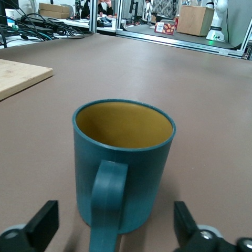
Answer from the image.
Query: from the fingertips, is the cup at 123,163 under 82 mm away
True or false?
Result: true
